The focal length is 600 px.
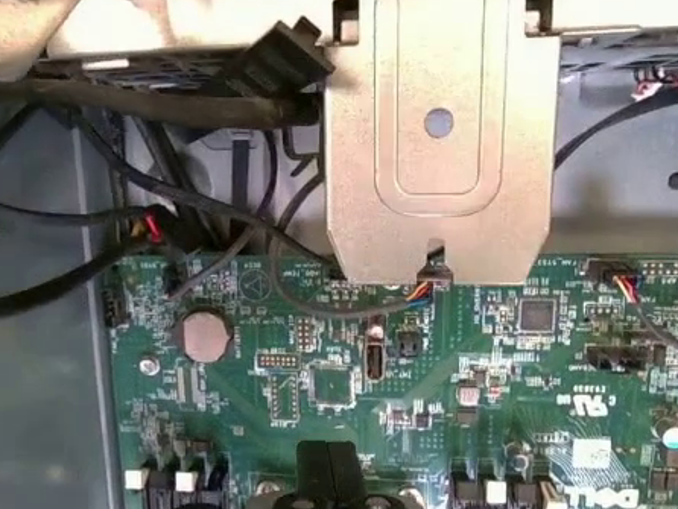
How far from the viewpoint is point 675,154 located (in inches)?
8.85

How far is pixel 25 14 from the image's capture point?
0.114m

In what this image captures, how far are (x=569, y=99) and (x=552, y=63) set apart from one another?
10.0cm

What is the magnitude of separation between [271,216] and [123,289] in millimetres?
65

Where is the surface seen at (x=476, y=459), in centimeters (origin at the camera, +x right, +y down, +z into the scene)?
(5.3, 8.0, 23.4)

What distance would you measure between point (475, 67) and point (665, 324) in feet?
0.465

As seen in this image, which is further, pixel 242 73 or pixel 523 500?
pixel 523 500

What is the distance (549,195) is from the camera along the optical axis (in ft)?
0.441

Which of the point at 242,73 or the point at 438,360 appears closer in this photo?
the point at 242,73

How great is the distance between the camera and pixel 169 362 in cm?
23.4

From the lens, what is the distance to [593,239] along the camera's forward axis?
23.2 centimetres

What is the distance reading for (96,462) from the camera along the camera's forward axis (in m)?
0.228

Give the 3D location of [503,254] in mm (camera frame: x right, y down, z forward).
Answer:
(36, 0, 137)

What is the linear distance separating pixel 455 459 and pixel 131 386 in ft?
0.435

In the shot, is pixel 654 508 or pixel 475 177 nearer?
pixel 475 177

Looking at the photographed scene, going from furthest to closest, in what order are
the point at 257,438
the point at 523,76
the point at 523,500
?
the point at 257,438 → the point at 523,500 → the point at 523,76

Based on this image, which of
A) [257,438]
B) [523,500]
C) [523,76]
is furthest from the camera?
[257,438]

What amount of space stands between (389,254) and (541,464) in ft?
0.466

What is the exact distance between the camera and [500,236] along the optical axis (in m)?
0.136

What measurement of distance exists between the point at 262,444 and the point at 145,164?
12.3 cm

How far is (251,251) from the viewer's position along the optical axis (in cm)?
23.8

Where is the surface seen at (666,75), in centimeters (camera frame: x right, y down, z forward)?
(9.9, -5.4, 19.2)

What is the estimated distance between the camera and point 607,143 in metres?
0.225
